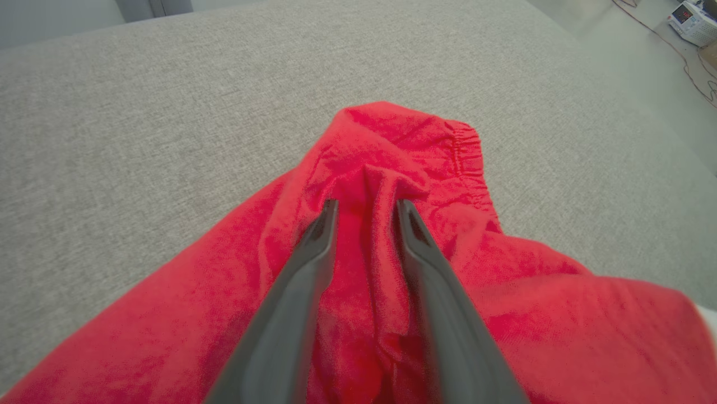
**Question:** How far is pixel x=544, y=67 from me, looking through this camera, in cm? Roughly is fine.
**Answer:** 26

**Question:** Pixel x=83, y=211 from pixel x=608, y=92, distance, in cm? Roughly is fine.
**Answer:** 43

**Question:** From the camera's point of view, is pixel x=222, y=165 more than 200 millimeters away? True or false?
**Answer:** false

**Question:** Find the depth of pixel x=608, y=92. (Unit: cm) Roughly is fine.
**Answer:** 28

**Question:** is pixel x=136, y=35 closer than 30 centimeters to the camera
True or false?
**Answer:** true

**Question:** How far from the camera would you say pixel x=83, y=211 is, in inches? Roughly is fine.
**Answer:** 4

